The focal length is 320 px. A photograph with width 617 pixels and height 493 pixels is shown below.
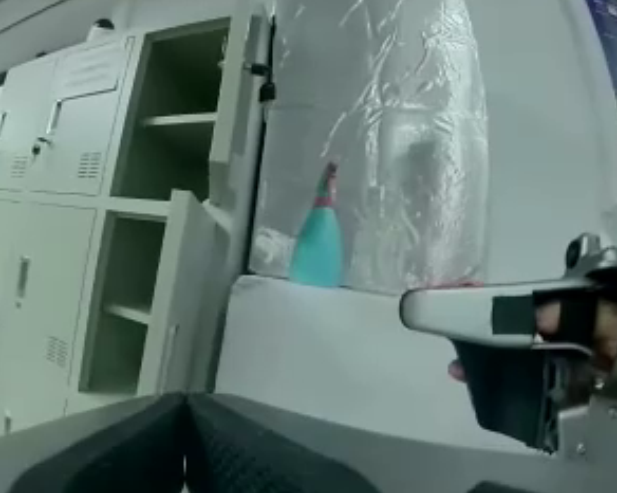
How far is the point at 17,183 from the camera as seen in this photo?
2.043ft

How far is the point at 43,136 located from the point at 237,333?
2.447ft

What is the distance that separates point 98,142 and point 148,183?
166 millimetres

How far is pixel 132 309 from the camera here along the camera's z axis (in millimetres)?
630

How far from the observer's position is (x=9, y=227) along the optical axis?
2.008ft

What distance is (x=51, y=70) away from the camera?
654 millimetres

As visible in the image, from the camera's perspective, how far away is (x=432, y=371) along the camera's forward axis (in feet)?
1.530

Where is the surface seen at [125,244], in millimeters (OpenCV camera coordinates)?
(-424, -4, 669)

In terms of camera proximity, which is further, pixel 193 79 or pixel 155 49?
pixel 193 79

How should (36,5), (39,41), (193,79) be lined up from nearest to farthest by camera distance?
(193,79)
(36,5)
(39,41)

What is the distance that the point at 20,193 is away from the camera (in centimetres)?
61.8

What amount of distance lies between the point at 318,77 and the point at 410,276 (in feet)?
1.445

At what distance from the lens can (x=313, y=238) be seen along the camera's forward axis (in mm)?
567

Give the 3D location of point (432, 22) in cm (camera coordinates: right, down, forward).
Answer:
(30.7, -47.9, 65.8)

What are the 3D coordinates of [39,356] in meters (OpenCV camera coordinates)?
(-0.629, 0.288, 0.567)

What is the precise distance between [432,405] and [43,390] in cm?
82.1

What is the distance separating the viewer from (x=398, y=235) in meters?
0.622

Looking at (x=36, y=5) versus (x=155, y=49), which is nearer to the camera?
(x=155, y=49)

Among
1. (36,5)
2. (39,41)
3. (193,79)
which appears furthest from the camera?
(39,41)

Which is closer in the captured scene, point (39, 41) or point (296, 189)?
point (296, 189)

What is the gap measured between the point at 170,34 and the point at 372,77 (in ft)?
1.581

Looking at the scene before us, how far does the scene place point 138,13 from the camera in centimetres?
120.6

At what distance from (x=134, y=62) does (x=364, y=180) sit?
0.594 metres
